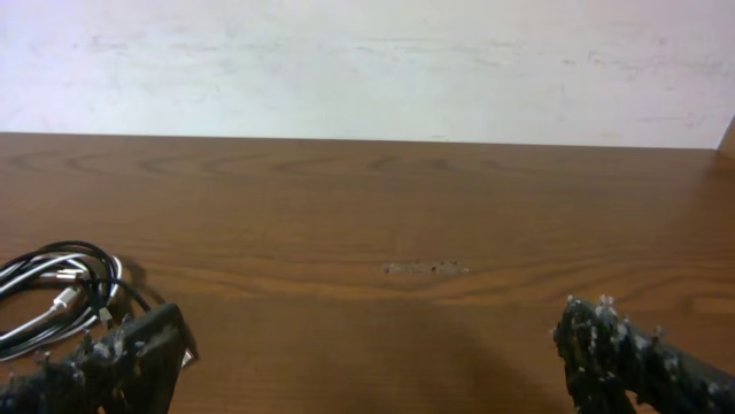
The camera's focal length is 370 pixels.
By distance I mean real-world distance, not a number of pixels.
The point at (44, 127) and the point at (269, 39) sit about 0.425 m from each other.
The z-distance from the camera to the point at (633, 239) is 0.390 m.
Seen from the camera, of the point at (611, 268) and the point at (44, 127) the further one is the point at (44, 127).
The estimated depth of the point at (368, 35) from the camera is 0.531 m.
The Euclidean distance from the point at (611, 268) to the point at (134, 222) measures 0.497 m.
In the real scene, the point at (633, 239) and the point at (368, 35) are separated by 0.419 m, point to point.
